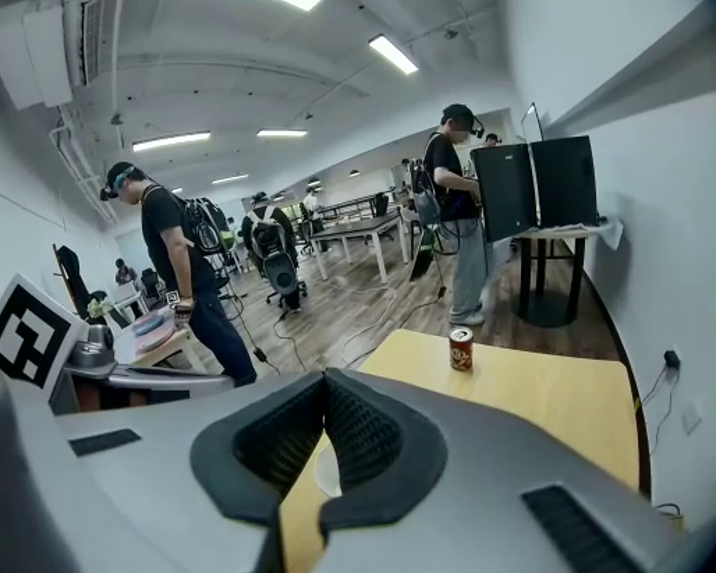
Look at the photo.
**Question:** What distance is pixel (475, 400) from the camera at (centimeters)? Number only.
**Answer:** 38.1

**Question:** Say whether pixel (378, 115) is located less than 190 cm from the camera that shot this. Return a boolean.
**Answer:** False

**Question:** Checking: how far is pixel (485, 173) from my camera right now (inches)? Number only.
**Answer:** 33.8

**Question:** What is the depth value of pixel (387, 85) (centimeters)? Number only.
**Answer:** 325.3

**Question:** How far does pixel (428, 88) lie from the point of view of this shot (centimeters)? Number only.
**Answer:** 295.9

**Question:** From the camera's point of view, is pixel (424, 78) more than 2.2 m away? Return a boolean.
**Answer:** True

